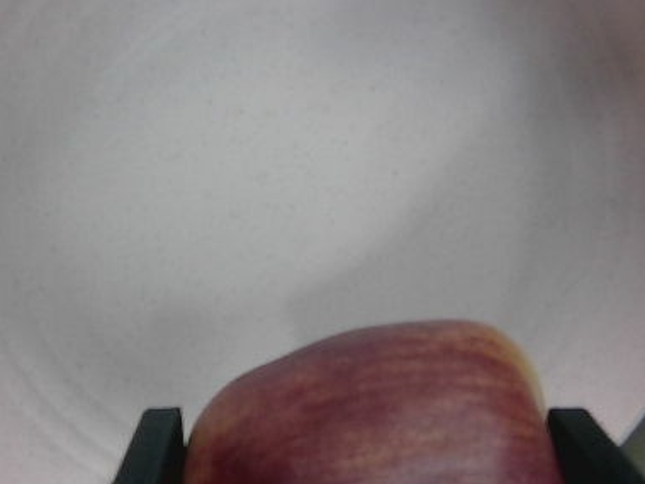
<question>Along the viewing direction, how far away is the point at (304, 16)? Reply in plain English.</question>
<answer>From the viewpoint of this photo, the point at (304, 16) is 0.19 m away.</answer>
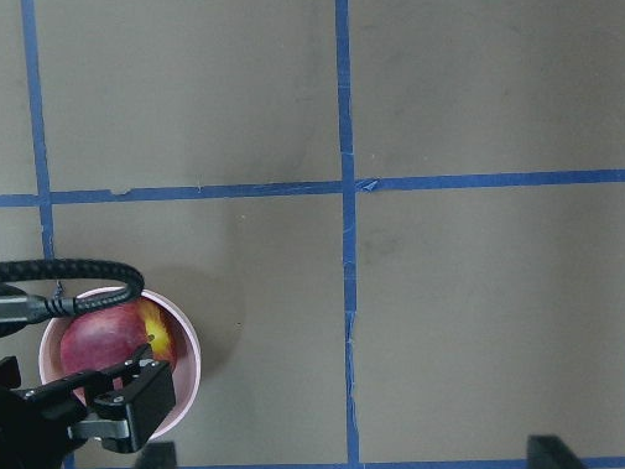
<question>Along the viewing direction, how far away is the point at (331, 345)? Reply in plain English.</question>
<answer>From the viewpoint of this photo, the point at (331, 345) is 0.47 m away.</answer>
